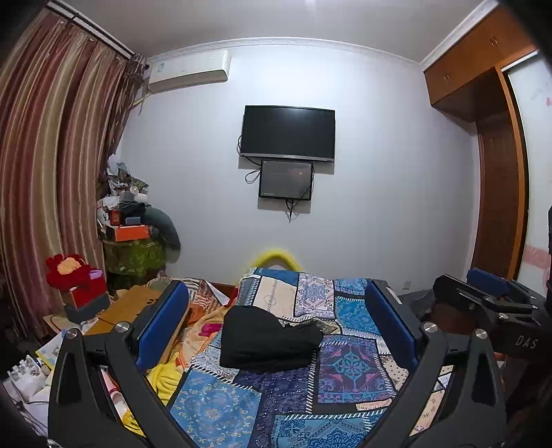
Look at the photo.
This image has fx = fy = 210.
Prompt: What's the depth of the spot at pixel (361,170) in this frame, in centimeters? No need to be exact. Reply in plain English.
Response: The spot at pixel (361,170) has a depth from the camera of 160 centimeters.

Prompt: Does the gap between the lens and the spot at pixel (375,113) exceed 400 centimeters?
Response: No.

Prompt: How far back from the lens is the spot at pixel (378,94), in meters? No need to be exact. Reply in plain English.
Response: The estimated depth of the spot at pixel (378,94) from the camera is 1.51 meters.

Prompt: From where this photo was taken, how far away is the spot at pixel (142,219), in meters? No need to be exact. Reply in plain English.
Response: From where the picture was taken, the spot at pixel (142,219) is about 1.36 meters away.

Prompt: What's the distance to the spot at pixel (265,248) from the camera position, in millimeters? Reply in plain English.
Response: The camera is separated from the spot at pixel (265,248) by 1718 millimeters.

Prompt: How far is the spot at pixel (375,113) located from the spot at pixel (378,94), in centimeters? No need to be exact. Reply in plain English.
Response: The estimated distance from the spot at pixel (378,94) to the spot at pixel (375,113) is 22 centimeters.

